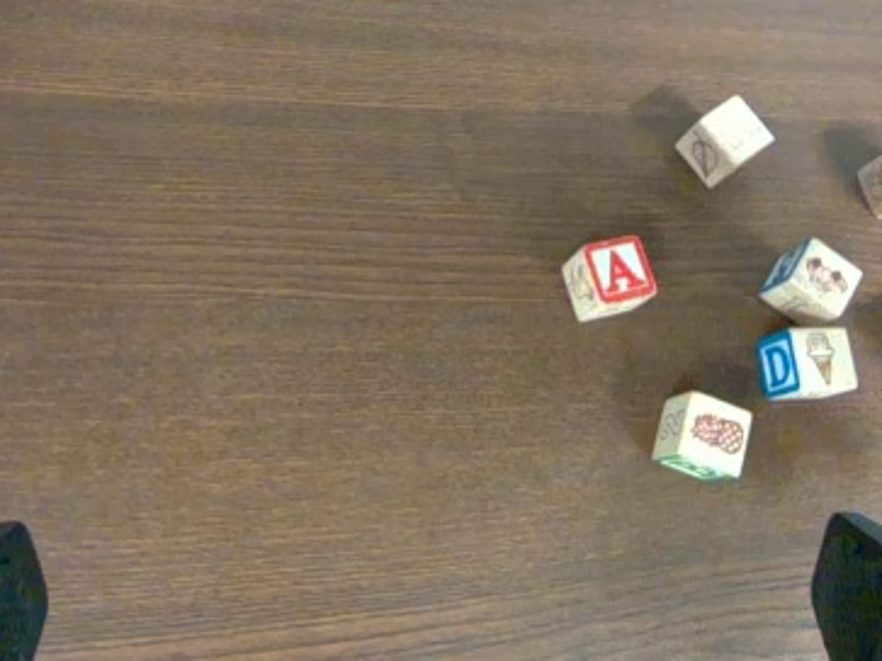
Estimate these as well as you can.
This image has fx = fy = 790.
- Determine the left-right offset of the pale block located at (705, 426) from the fingertips. Tell me briefly.
- Best guess: 12.2 cm to the right.
- Looking down the gripper's axis, how far ahead of the tips is the pale block located at (705, 426)? Answer in a sentence.
- It's 21.9 cm.
